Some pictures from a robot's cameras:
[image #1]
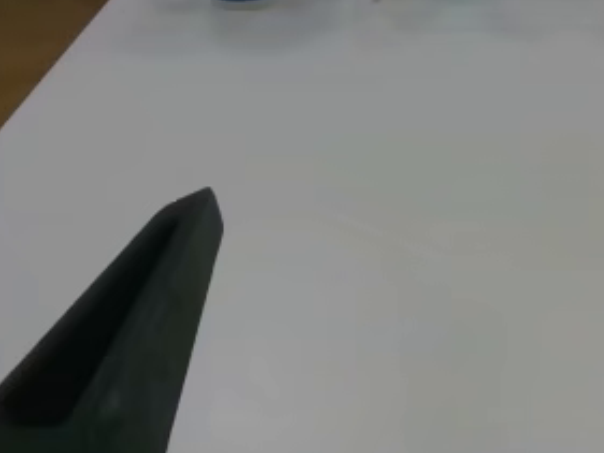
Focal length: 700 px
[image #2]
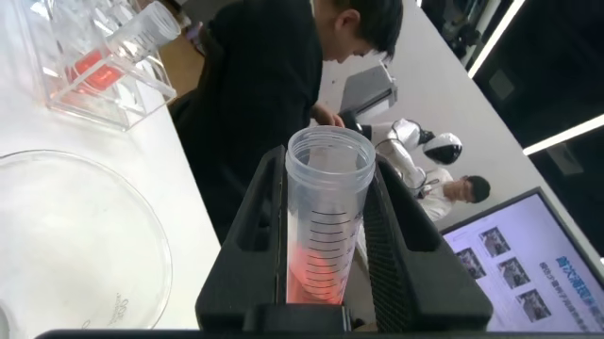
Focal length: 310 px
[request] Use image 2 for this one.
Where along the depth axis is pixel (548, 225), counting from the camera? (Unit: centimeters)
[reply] It's roughly 229.0 cm from the lens.
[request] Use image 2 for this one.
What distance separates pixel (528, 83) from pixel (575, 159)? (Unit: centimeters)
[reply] 101.8 cm or so.
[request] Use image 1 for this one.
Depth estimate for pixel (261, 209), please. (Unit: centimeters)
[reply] The camera is 34.8 cm from pixel (261, 209).
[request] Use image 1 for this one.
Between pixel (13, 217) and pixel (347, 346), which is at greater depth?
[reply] Pixel (13, 217) is deeper.
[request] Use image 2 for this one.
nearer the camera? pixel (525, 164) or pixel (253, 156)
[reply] Pixel (253, 156).
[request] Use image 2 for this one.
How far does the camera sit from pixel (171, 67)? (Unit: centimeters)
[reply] It's roughly 230.4 cm from the lens.
